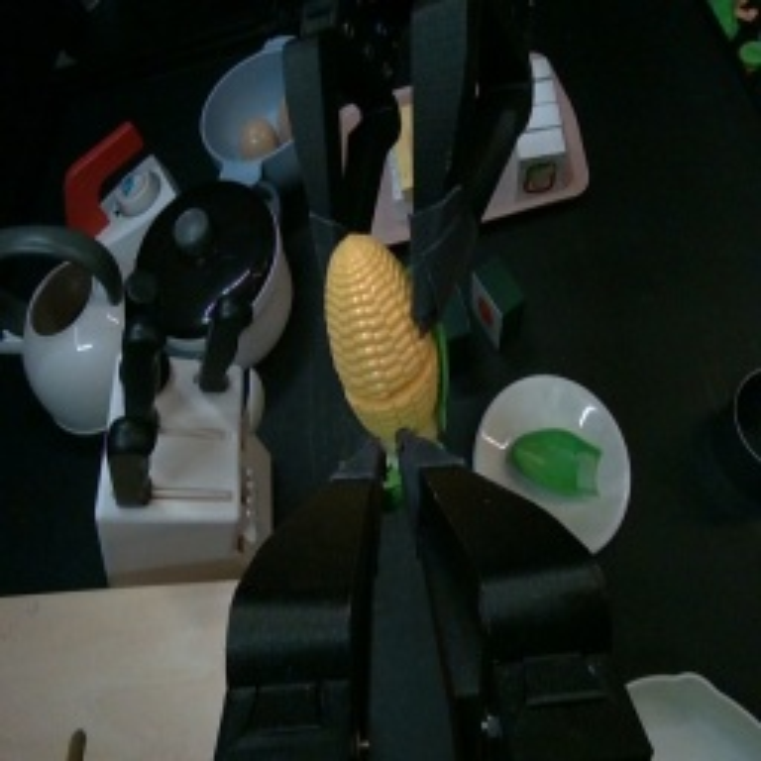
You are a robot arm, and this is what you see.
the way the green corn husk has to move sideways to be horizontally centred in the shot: left.
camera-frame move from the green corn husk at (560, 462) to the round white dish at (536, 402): 0.8 centimetres left, 2.8 centimetres up and 2.4 centimetres forward
